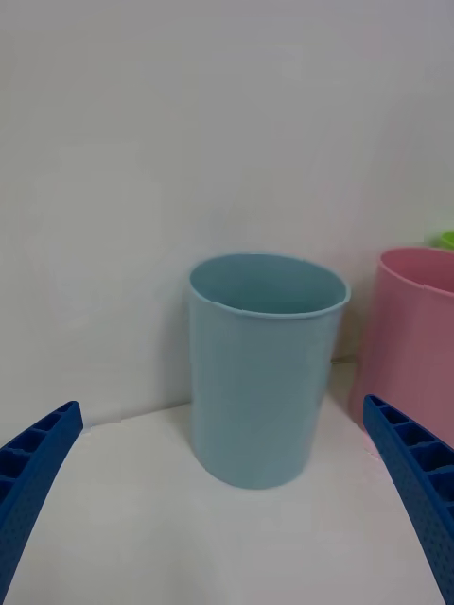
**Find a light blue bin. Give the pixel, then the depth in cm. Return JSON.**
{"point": [264, 364], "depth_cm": 33.5}

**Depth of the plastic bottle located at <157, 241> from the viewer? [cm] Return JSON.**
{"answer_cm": null}

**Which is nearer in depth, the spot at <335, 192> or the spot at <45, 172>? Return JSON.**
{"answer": "spot at <45, 172>"}

